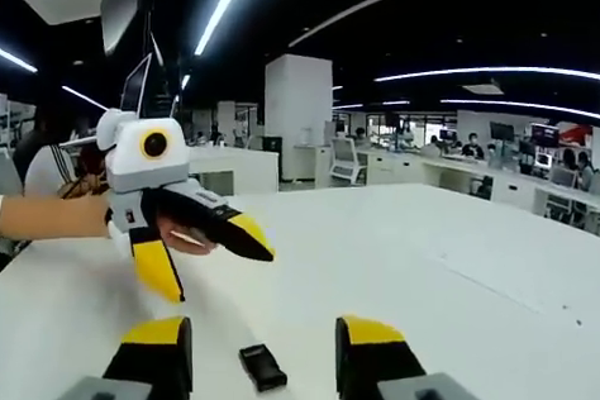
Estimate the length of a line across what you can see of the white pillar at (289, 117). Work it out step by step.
Physical size ≈ 138.1 cm
Edges: (265, 117), (331, 117)
Size in the image = 331 − 265 = 66 px
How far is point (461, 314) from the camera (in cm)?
18.8
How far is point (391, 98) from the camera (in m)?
5.012
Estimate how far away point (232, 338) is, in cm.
19.0
